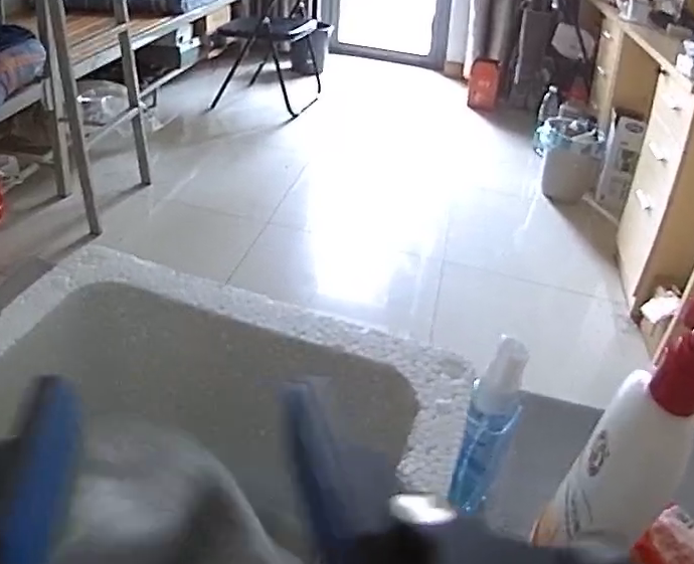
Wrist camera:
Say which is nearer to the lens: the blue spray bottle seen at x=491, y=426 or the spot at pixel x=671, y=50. The blue spray bottle seen at x=491, y=426
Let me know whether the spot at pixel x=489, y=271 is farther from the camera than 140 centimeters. Yes
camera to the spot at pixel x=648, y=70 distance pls 213.2 centimeters
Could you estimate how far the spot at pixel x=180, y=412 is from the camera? 25.7 centimeters
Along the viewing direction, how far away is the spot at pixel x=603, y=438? 26.8 centimeters
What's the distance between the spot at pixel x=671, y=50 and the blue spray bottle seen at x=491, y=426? 200.8 centimeters
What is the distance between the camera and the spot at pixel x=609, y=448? 25.9 centimeters
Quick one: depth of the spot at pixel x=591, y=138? 228.9 centimeters
